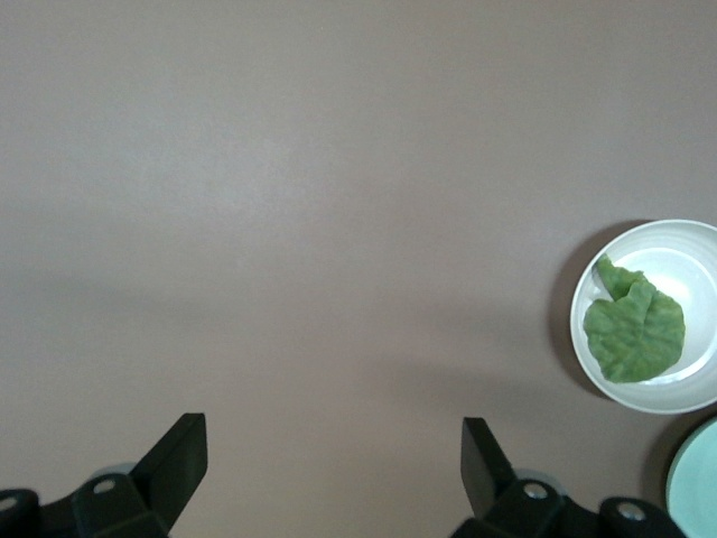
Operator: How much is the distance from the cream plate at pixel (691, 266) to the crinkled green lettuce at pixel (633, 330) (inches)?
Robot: 3.6
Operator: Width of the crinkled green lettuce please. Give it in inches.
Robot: 4.1
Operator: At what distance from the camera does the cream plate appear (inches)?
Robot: 17.5
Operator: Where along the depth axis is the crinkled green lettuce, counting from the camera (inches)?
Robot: 17.4
